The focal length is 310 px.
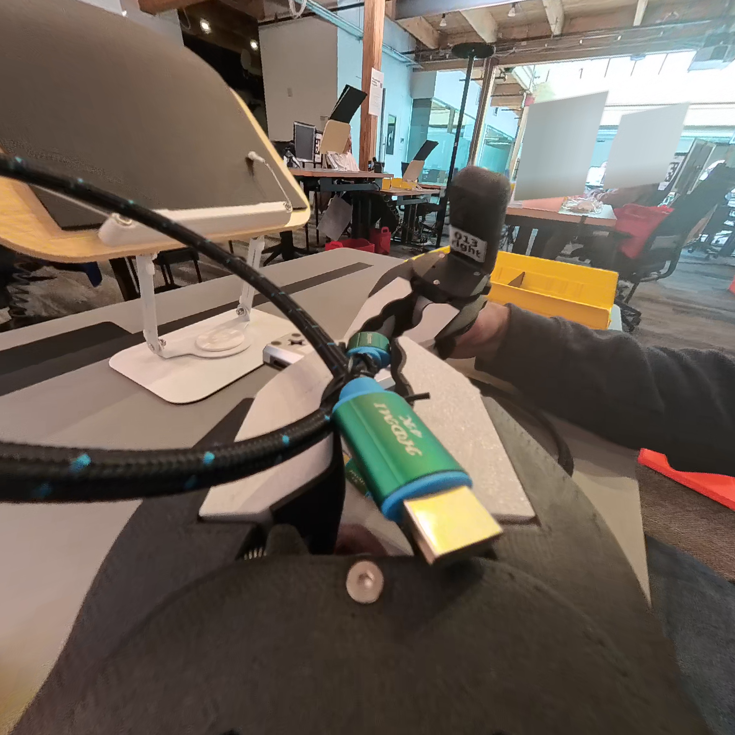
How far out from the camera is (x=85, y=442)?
0.927 feet

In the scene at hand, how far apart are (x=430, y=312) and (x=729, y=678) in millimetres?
301

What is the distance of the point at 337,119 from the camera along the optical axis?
2422 mm

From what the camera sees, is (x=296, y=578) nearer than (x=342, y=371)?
Yes

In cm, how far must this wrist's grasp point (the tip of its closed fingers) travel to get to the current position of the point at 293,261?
76.1

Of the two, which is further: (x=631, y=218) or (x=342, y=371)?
(x=631, y=218)

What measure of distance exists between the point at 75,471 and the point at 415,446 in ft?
0.177

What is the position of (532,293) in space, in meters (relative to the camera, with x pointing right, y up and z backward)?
(0.215, 0.096, -0.401)

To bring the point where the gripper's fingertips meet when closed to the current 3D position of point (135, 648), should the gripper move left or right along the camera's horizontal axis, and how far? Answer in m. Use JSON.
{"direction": "left", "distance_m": 0.032}

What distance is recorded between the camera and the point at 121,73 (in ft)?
1.069

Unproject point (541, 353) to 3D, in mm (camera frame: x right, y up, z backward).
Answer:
(189, 15, -335)

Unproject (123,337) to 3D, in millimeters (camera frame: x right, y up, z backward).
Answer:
(-351, 43, -444)

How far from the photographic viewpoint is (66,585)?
0.625 feet

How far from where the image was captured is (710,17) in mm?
3958

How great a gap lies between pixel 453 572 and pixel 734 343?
3.428 meters

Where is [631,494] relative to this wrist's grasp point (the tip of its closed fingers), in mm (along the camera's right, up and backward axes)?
(230, -121, -126)

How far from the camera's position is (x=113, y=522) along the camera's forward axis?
22.4 centimetres

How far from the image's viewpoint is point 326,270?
780mm

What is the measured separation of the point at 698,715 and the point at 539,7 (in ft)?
25.317

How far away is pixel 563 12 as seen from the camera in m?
4.791

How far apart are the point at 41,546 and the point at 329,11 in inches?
277.96

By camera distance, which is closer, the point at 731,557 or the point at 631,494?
the point at 631,494

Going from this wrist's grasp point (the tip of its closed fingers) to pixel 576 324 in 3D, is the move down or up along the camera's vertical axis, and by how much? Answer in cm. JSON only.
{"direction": "up", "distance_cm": 3.7}

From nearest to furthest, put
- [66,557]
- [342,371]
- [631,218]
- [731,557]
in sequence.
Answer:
[342,371] < [66,557] < [731,557] < [631,218]

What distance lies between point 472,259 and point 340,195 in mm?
3801

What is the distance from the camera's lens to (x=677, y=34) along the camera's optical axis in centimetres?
423.0

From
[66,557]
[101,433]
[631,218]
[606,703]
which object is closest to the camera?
[606,703]
